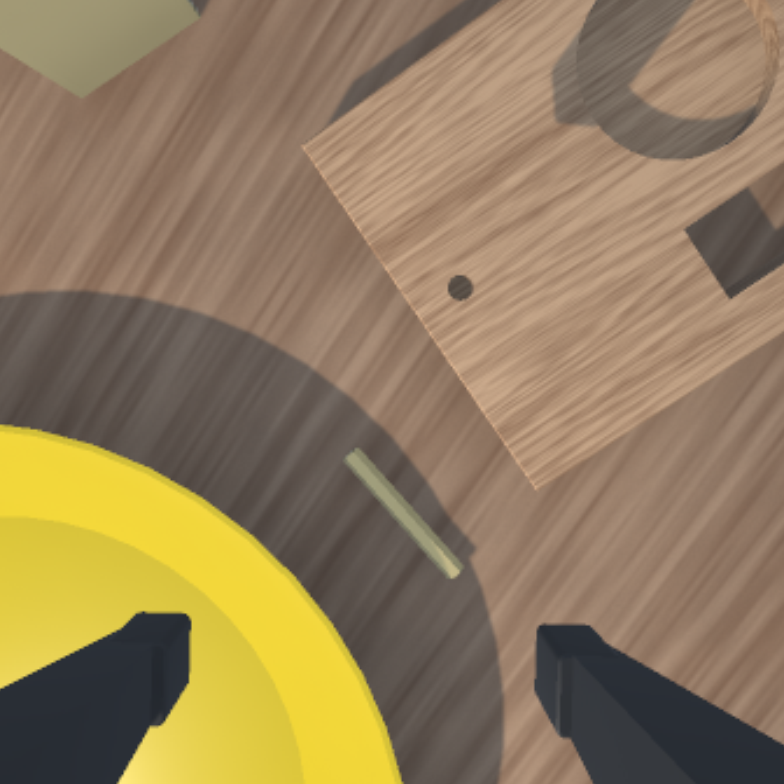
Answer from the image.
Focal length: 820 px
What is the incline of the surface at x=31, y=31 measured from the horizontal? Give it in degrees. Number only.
90
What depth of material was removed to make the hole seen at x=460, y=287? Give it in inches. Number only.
0.3
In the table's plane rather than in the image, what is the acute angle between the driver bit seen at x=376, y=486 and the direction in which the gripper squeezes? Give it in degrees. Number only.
47
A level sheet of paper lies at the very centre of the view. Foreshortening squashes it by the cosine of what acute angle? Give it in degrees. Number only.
6
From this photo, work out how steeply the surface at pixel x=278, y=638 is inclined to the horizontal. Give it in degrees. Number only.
38
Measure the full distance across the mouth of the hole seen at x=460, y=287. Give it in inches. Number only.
0.3
